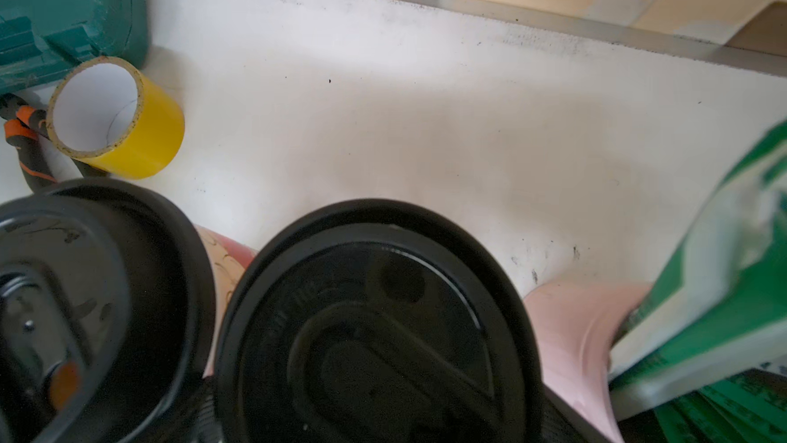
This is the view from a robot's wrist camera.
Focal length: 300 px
How deep is the tape roll relative to the fingertips, in the gripper's pointing direction?
(a) 0.11 m (b) 0.24 m (c) 0.17 m
b
how much to move the arm left or right and up or down so it lines up with the tape roll
(a) 0.25 m to the left, then 0.04 m down (b) 0.25 m to the right, then 0.04 m up (c) 0.25 m to the left, then 0.04 m up (d) 0.25 m to the right, then 0.04 m down
c
Shift needed to aim at the lid at pixel (73, 286), excluding any forward motion?
(a) 0.08 m to the right, then 0.04 m up (b) 0.08 m to the left, then 0.04 m down (c) 0.08 m to the right, then 0.04 m down (d) 0.08 m to the left, then 0.04 m up
d
